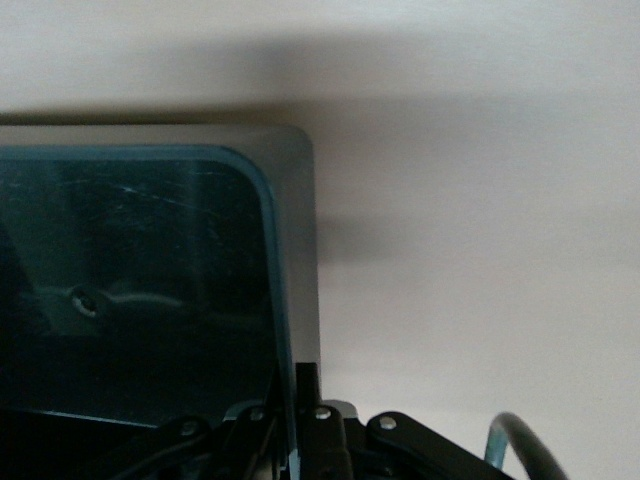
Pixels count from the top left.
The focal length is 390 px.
- camera depth of the surface at [451, 63]: 211 mm
- 3D dist the surface at [112, 342] to the surface at [457, 27]: 283 mm
- farther from camera (the surface at [290, 53] vs the surface at [339, 263]): the surface at [339, 263]
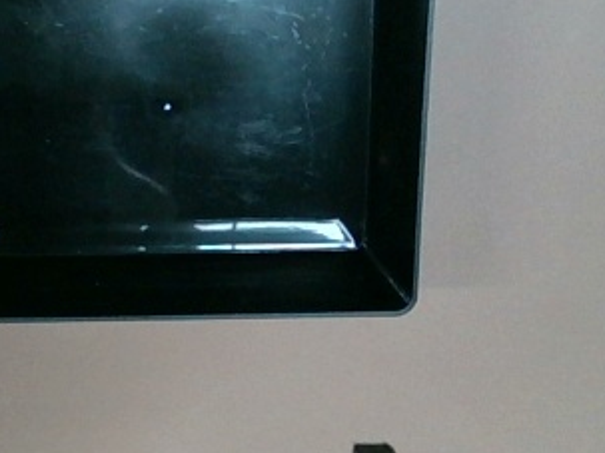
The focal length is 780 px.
- camera depth of the surface at [18, 164]: 546 mm
- 3D dist the surface at [180, 308] to the surface at [18, 164]: 169 mm
- farther from camera (the surface at [576, 434] vs the surface at [442, 34]): the surface at [576, 434]
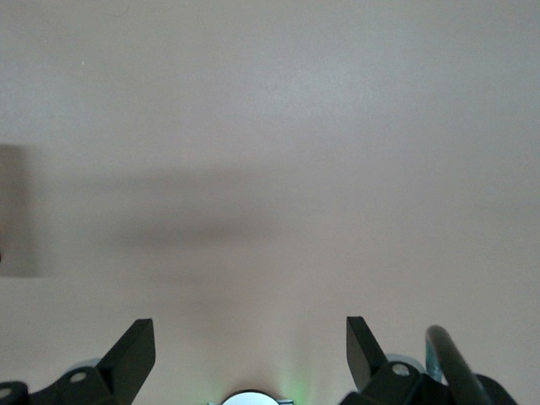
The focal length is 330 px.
- camera depth of the surface at [335, 337]: 667 mm
- 3D dist the surface at [518, 341] to the surface at [18, 336]: 1026 mm
- farther from camera (the surface at [518, 341] vs the surface at [229, 172]): the surface at [518, 341]
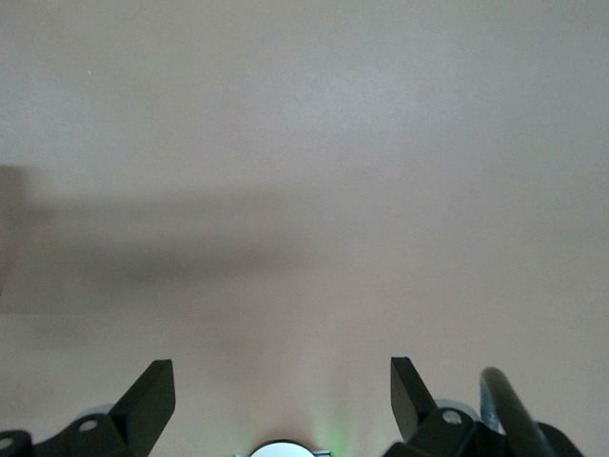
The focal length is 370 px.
- camera depth of the surface at [363, 201]: 591 mm
- 3D dist the surface at [464, 43] to the surface at [408, 196]: 239 mm
